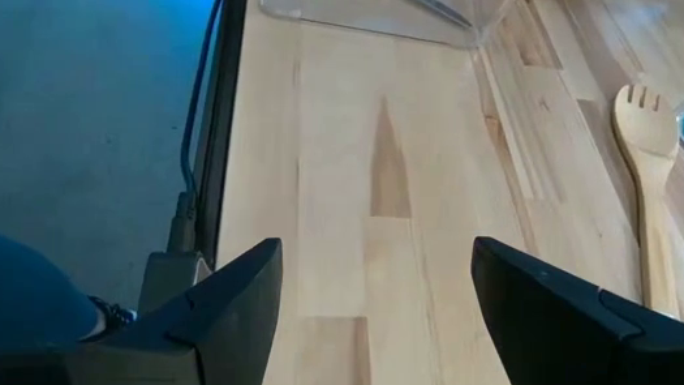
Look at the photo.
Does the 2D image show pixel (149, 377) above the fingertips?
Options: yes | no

no

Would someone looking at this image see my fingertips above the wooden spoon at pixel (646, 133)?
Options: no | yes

no

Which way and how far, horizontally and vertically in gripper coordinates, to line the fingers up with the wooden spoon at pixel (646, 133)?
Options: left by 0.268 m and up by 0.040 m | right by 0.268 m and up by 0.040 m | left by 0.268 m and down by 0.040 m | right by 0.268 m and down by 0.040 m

right by 0.268 m and down by 0.040 m

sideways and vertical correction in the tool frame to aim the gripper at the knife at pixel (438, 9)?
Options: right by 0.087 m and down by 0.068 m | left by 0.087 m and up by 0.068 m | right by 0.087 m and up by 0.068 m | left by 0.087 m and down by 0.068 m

right by 0.087 m and up by 0.068 m

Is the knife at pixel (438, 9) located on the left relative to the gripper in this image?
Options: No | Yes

No

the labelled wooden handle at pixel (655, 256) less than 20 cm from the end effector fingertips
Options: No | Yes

No

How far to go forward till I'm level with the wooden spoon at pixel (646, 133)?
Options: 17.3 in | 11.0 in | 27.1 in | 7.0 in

11.0 in

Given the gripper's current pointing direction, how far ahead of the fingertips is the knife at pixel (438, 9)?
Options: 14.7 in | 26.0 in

14.7 in

